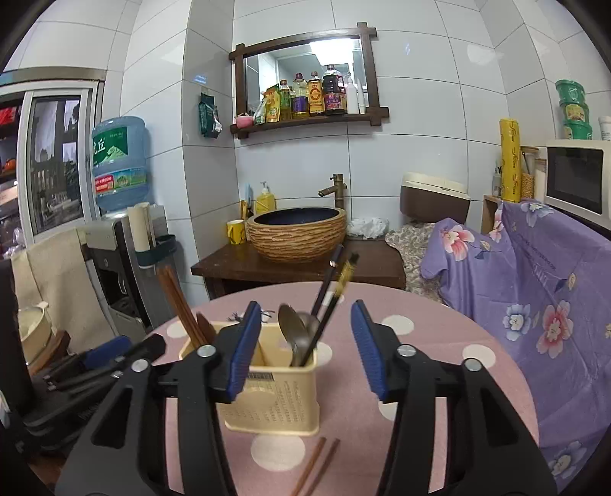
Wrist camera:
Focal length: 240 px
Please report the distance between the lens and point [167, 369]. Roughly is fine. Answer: about 7 centimetres
